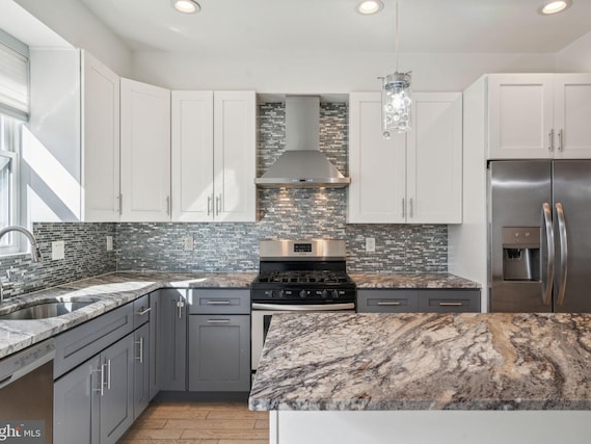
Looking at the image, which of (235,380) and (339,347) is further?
(235,380)

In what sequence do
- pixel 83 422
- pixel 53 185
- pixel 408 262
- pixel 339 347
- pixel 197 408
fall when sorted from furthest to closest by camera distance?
1. pixel 408 262
2. pixel 197 408
3. pixel 53 185
4. pixel 83 422
5. pixel 339 347

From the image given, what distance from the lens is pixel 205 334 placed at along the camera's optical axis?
2.70m

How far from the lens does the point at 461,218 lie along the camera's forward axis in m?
2.89

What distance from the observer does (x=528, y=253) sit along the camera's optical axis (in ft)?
8.26

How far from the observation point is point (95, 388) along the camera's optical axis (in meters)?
1.87

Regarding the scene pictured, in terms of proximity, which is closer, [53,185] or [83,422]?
[83,422]

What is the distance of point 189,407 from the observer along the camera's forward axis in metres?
2.72

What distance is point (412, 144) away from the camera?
2.91 metres

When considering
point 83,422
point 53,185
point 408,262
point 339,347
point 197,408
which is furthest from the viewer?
point 408,262

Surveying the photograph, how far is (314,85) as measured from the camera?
312 centimetres

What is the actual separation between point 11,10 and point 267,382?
2.24m

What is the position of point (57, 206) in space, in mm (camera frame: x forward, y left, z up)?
(2274, 1434, 94)

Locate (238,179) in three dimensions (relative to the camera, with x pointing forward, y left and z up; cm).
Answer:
(295, 45, 34)

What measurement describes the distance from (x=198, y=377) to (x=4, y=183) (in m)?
1.75

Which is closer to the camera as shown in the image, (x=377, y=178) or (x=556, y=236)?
(x=556, y=236)

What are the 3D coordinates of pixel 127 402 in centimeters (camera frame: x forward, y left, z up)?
(223, 100, -107)

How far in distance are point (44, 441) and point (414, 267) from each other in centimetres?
272

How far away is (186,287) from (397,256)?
1.77 m

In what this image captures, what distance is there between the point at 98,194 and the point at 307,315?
1.66m

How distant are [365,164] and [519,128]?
3.59 ft

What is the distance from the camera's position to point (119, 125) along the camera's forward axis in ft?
8.80

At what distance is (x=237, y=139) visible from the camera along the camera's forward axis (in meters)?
2.96
